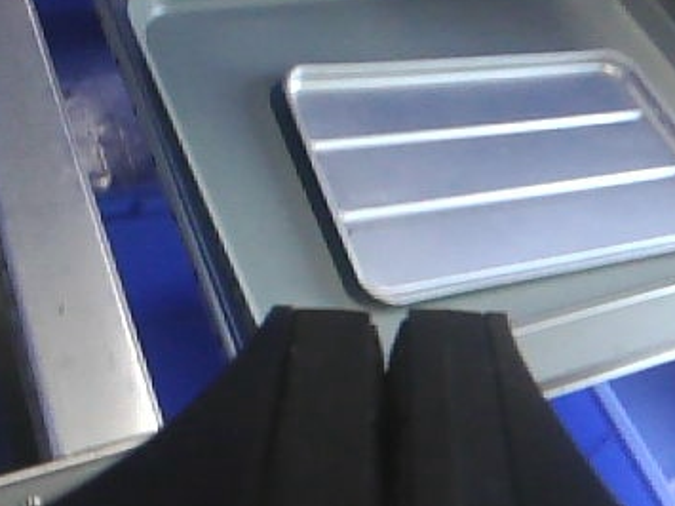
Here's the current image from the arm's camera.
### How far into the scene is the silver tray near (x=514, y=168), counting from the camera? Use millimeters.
477 mm.

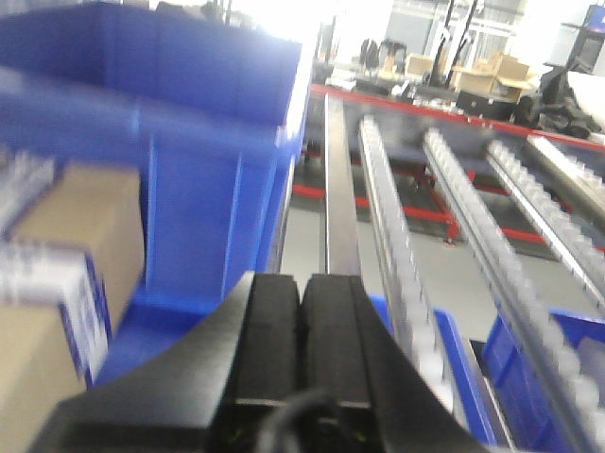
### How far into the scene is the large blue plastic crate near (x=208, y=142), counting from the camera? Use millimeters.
318 mm.

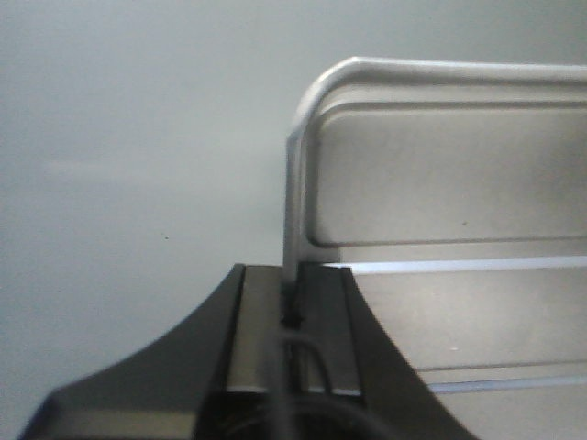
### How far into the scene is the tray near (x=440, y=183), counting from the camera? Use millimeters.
140 mm.

